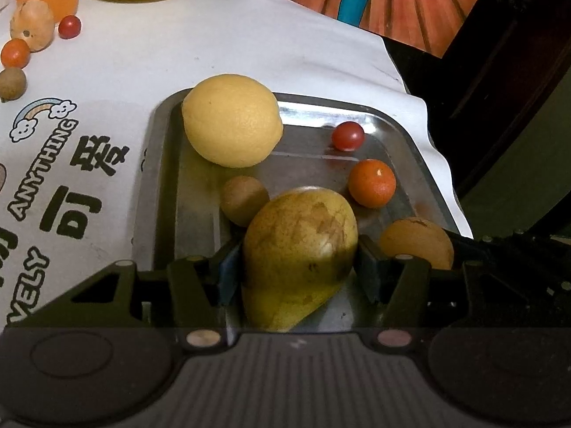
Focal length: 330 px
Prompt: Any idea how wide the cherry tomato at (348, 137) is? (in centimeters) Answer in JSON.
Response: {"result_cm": 3}

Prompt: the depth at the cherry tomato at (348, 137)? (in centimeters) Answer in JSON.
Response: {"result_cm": 24}

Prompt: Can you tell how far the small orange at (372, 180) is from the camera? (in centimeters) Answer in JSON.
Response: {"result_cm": 21}

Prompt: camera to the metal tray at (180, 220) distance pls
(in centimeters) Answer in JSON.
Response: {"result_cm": 17}

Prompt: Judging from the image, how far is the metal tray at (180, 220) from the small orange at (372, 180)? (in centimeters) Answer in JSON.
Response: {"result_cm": 12}

